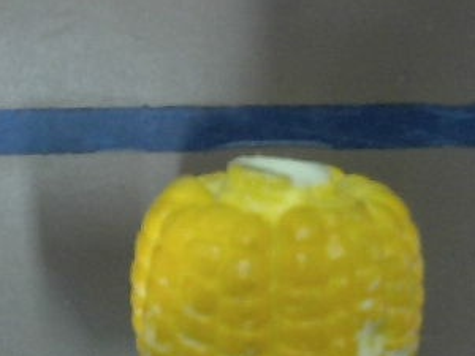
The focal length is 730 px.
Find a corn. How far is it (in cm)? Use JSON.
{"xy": [276, 274], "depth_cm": 11.1}
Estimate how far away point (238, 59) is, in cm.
15.6
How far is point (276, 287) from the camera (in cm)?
11.1
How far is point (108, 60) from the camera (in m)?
0.155
